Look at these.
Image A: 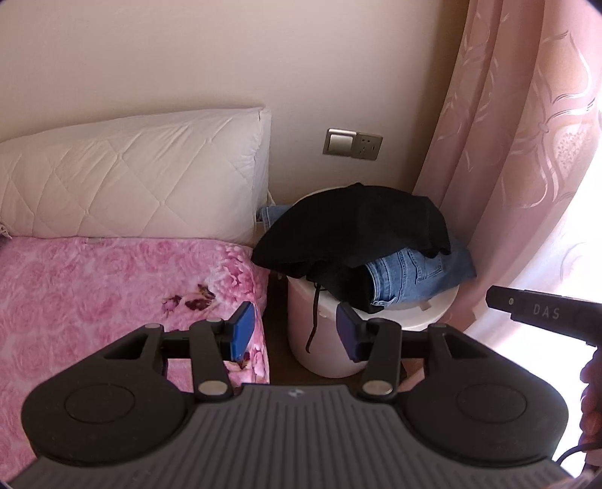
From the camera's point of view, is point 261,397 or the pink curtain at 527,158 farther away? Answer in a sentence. Comparing how far the pink curtain at 527,158 and point 261,397 are from the camera, the farther is the pink curtain at 527,158.
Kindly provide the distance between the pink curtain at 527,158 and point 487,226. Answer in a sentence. The direct distance between the pink curtain at 527,158 and point 487,226 works out to 204 mm.
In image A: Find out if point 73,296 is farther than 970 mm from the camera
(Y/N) N
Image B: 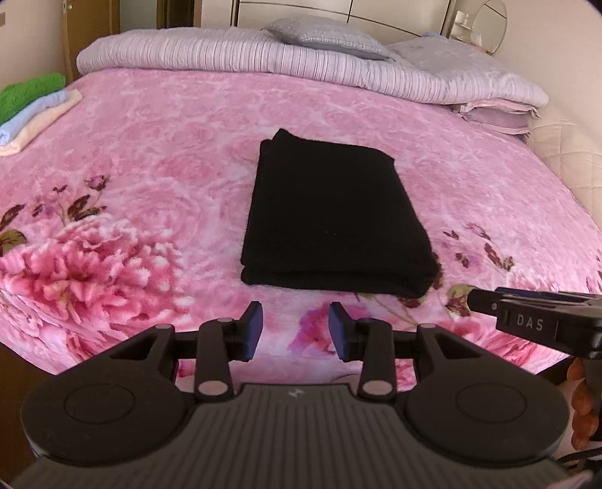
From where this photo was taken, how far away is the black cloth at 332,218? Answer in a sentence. Judging by eye, the black cloth at 332,218 is 298 mm from the camera.
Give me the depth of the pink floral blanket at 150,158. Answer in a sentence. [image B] The range from the camera to the pink floral blanket at 150,158 is 415 mm.
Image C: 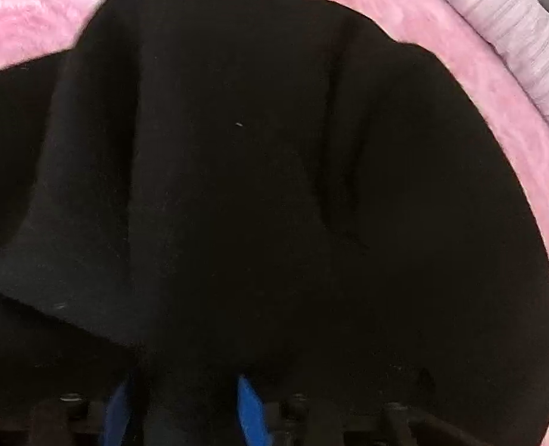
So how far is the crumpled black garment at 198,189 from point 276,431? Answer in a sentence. Measured in 3D, the distance from the crumpled black garment at 198,189 to point 276,431 is 92 mm.
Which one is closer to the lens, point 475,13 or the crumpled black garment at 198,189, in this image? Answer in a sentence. Between point 475,13 and the crumpled black garment at 198,189, the one closer to the camera is the crumpled black garment at 198,189.
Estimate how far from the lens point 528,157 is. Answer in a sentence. The range from the camera to point 528,157 is 521 mm.
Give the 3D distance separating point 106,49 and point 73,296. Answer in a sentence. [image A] A string stretched from point 106,49 to point 73,296 would measure 652 mm.
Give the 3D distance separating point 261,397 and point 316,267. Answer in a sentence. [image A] distance from point 261,397 to point 316,267 is roughly 480 mm
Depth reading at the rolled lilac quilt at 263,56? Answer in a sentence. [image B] Along the camera's viewing axis, the rolled lilac quilt at 263,56 is 772 mm out.
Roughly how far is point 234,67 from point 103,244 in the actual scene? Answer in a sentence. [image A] Point 234,67 and point 103,244 are 578 mm apart.
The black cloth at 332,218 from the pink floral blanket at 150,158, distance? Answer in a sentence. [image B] Measured point to point, the black cloth at 332,218 and the pink floral blanket at 150,158 are 327 mm apart.
